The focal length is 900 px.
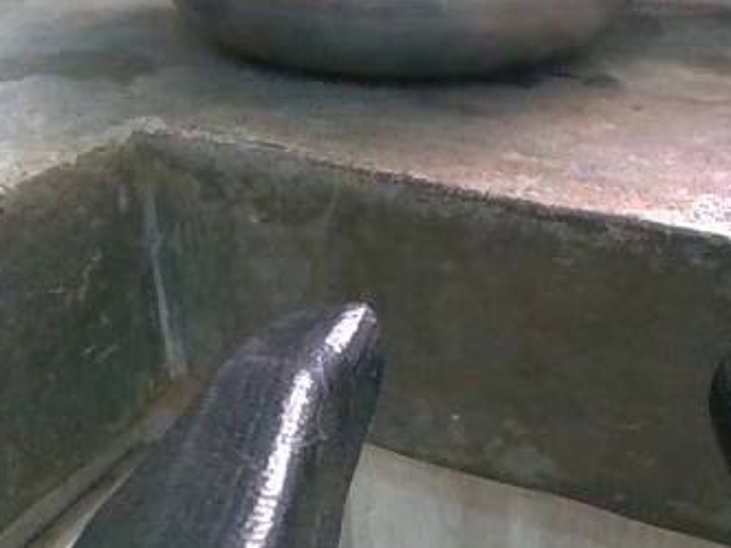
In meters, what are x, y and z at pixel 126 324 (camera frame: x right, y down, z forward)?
(-0.058, 0.013, 0.231)

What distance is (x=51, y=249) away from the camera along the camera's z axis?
203 millimetres

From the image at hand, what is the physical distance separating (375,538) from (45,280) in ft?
0.404

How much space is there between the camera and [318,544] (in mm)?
76

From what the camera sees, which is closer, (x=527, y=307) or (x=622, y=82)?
(x=527, y=307)

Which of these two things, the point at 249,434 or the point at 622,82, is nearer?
the point at 249,434

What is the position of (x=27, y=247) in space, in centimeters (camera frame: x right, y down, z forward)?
(-7.0, -0.6, 19.7)

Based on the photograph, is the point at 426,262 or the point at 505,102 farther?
the point at 505,102

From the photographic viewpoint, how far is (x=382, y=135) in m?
0.213

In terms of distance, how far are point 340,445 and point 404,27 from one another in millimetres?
161

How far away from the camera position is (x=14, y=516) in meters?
0.212

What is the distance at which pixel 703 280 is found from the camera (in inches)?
6.65

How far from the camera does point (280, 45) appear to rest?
24.2 cm

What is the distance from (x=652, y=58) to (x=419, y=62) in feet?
0.274

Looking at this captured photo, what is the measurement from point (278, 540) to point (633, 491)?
0.518 ft

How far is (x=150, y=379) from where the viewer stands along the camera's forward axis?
246 millimetres

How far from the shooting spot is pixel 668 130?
21.5 cm

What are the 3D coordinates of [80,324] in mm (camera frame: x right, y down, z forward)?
(-65, 12, 217)

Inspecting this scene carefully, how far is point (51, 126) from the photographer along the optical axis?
0.726ft

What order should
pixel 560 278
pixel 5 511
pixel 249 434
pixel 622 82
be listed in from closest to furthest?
pixel 249 434 < pixel 560 278 < pixel 5 511 < pixel 622 82

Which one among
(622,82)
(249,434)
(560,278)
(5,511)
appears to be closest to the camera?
(249,434)

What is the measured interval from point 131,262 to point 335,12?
7.9cm

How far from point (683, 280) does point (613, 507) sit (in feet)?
0.217
